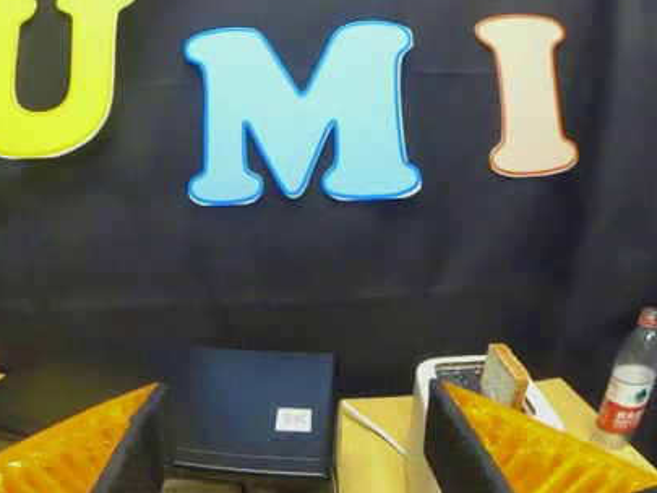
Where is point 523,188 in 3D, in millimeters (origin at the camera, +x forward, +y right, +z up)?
(868, 342, 107)

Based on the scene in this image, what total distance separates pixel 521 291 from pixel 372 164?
1.247 feet

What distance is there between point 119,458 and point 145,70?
761mm

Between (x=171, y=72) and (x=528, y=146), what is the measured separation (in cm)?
61.4

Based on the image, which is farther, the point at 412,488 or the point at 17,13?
the point at 17,13

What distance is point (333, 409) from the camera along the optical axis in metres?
0.439

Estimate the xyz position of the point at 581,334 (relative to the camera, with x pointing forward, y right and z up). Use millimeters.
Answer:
(914, 485, -210)

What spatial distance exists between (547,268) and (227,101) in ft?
2.135

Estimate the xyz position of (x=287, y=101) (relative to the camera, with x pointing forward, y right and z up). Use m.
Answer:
(0.773, -0.062, 0.255)

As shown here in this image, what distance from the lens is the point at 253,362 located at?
0.532 m

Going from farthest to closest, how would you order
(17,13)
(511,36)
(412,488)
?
(511,36) > (17,13) > (412,488)

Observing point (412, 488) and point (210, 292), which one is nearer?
point (412, 488)

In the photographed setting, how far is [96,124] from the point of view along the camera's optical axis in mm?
723

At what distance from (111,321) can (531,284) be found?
2.369 ft

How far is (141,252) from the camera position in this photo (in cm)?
77.4

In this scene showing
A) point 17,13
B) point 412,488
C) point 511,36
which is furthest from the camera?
point 511,36

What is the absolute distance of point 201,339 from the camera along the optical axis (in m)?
0.815

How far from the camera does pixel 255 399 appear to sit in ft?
1.451

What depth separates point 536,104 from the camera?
84.0 cm

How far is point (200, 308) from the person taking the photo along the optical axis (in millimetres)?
806

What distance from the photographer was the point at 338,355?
85.6 centimetres

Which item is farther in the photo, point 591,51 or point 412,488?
point 591,51

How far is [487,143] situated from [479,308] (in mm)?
327
